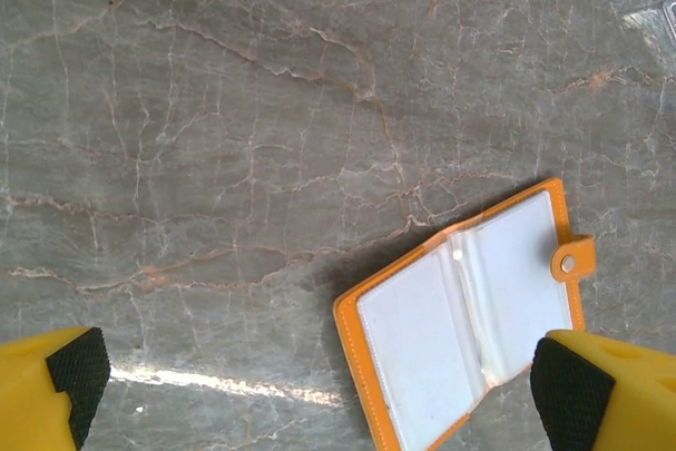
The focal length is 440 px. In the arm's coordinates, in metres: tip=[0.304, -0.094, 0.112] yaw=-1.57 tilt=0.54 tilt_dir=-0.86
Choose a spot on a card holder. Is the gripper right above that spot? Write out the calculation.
Card holder: at (449, 322)
Spot straight below the gripper: (223, 246)
Gap right in the image ~ 0.110 m
Gap up in the image ~ -0.049 m
Image right, in the arm's axes = (cos(yaw), sin(yaw)) = (cos(-1.57), sin(-1.57)) = (0.001, -1.000)
Image up, in the arm's axes = (-sin(yaw), cos(yaw)) = (1.000, 0.001)
Move = gap right * image right + gap up * image up = 0.110 * (0.001, -1.000) + (-0.049) * (1.000, 0.001) = (-0.049, -0.110) m
New position = tip + move = (0.304, -0.094) + (-0.049, -0.110) = (0.255, -0.204) m
Distance to move = sqrt((-0.049)**2 + (-0.110)**2) = 0.120 m
Lined up (within 0.02 m)? 0.120 >= 0.02, so no
